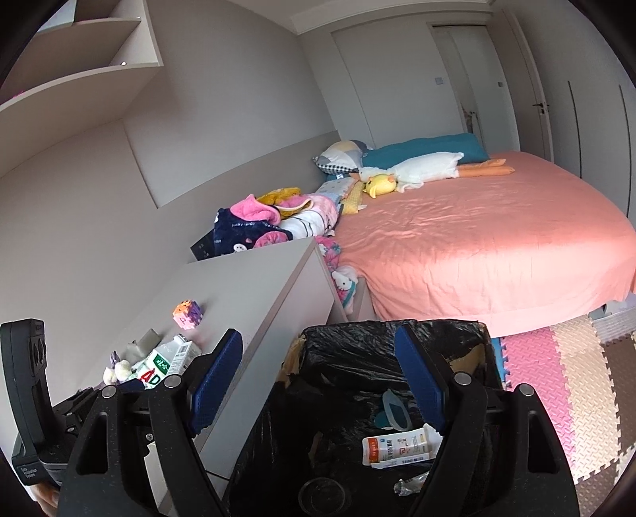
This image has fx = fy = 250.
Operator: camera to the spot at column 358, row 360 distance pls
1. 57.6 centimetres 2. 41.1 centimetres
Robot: 2. 41.1 centimetres
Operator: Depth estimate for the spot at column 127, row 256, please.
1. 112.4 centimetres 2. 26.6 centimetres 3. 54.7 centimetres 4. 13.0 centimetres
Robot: 3. 54.7 centimetres
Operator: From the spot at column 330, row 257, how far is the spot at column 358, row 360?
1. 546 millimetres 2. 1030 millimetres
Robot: 1. 546 millimetres
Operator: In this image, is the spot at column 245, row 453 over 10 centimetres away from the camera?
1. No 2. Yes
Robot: 2. Yes
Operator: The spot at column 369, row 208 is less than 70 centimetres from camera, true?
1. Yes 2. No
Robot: 2. No
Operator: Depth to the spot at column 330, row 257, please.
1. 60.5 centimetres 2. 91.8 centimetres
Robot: 2. 91.8 centimetres
